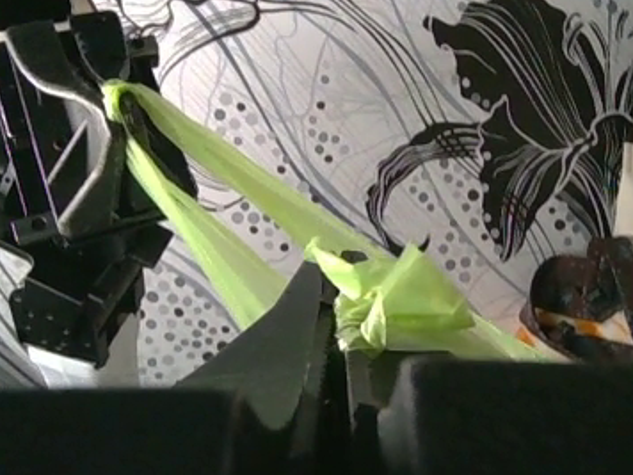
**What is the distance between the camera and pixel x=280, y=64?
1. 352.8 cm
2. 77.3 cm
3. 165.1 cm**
2. 77.3 cm

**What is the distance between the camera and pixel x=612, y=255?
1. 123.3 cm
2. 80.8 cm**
2. 80.8 cm

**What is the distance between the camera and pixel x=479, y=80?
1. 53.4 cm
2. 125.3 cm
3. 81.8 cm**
3. 81.8 cm

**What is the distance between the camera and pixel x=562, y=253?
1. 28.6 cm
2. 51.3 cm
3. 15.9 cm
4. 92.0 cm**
4. 92.0 cm

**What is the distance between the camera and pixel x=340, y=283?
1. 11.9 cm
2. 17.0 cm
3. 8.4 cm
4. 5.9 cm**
1. 11.9 cm

